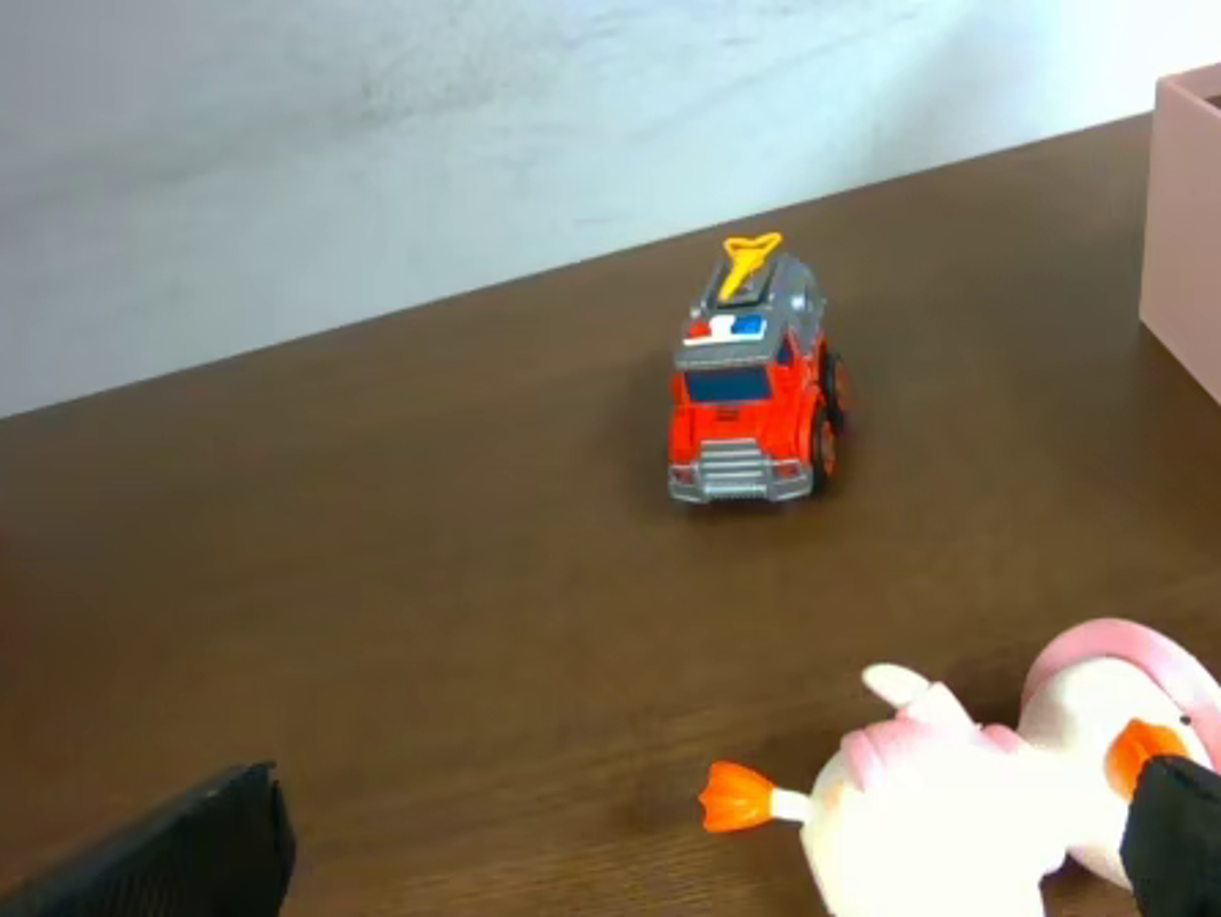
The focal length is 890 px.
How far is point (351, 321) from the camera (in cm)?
61.0
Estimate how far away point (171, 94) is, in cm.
51.9
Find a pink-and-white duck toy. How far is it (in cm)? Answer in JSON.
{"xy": [986, 808], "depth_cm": 19.2}
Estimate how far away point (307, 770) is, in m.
0.305
